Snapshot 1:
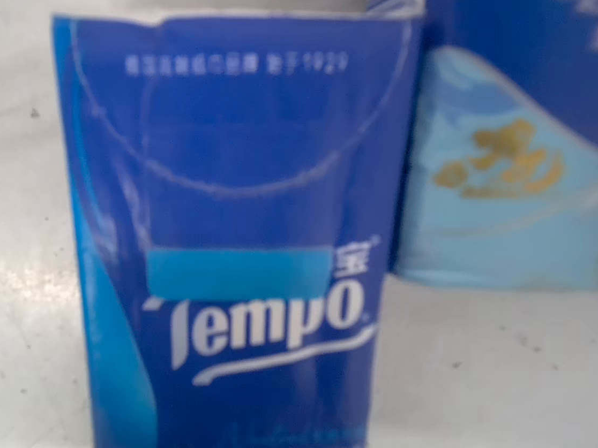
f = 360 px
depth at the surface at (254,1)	7.2 cm
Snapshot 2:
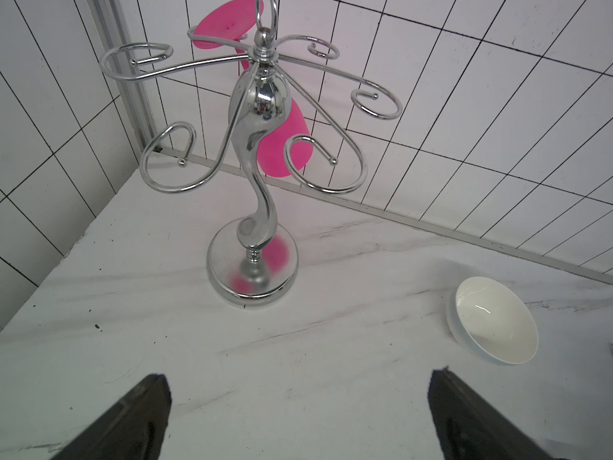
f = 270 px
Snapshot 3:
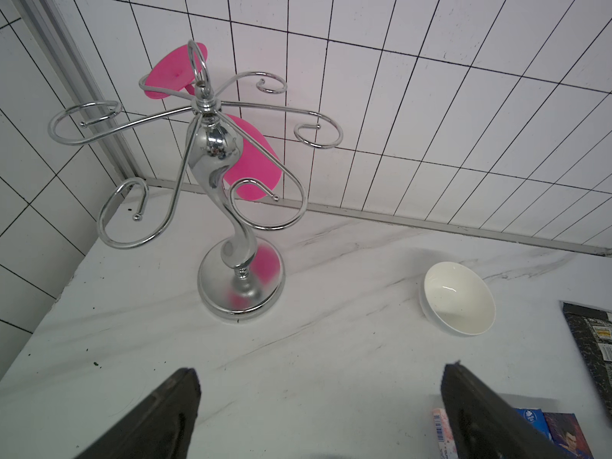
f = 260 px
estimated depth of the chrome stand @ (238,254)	37.7 cm
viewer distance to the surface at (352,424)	35.5 cm
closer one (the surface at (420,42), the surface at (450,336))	the surface at (420,42)
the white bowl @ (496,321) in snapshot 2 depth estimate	45.1 cm
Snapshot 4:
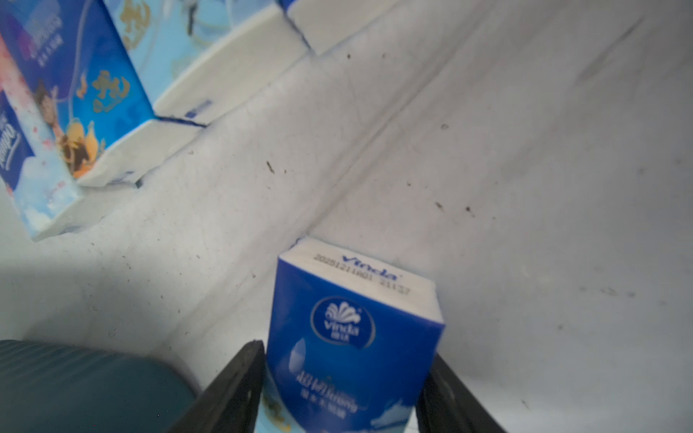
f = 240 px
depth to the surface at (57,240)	15.2 cm
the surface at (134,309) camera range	14.3 cm
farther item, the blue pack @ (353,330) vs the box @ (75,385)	the box
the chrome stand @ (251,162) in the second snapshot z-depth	28.2 cm
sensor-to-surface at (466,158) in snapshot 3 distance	47.6 cm
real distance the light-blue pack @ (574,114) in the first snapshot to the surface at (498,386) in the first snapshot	7.6 cm
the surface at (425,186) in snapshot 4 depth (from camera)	8.4 cm
